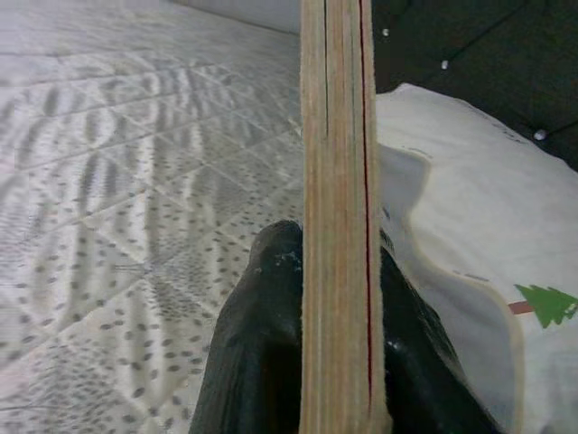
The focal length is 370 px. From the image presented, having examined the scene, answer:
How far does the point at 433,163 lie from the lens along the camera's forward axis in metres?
0.447

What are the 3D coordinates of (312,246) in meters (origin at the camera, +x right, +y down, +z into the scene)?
(0.004, 0.005, 0.062)

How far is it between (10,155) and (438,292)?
49.2 cm

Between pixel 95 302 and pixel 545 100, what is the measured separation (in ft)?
2.252

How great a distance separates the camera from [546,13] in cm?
58.4

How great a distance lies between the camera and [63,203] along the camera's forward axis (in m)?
0.377

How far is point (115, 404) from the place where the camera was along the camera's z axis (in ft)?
0.835

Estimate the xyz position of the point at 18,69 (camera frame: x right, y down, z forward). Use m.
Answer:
(-0.417, -0.227, 0.552)

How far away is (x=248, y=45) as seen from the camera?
3.358 ft

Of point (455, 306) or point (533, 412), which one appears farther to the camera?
point (455, 306)

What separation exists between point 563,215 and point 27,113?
25.59 inches

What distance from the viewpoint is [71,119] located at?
0.496 m

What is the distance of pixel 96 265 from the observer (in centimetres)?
33.4

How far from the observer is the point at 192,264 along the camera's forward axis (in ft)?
1.219

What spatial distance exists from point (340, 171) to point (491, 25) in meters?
0.788

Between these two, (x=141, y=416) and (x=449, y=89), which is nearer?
(x=141, y=416)

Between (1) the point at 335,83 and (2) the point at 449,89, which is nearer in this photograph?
(1) the point at 335,83

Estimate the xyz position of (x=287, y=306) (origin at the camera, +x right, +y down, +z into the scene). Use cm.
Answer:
(-0.1, 1.5, 6.3)

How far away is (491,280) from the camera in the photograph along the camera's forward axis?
0.342 m

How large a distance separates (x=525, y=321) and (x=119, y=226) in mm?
393

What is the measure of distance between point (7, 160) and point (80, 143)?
0.083 metres

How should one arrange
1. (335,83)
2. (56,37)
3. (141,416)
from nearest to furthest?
(335,83) < (141,416) < (56,37)

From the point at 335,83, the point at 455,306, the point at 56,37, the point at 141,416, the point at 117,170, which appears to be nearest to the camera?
the point at 335,83
